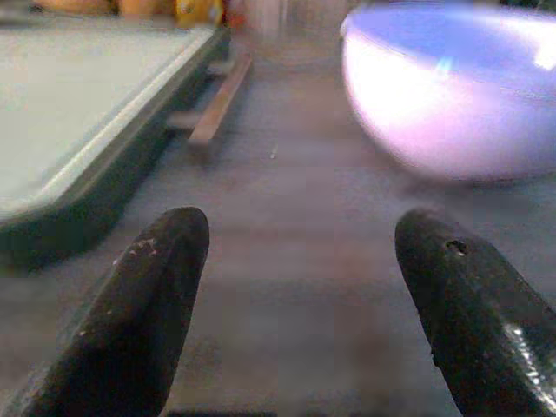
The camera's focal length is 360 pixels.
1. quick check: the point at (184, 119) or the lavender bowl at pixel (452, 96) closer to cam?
I'd say the lavender bowl at pixel (452, 96).
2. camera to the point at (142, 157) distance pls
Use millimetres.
It's about 169 mm away.
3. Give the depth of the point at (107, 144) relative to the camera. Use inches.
About 6.1 in.
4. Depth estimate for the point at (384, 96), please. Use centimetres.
Roughly 14.8 cm from the viewpoint.
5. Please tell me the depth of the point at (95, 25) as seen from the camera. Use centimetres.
30.7 cm or so.
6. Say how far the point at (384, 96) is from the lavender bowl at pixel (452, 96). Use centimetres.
2.8 cm or so.
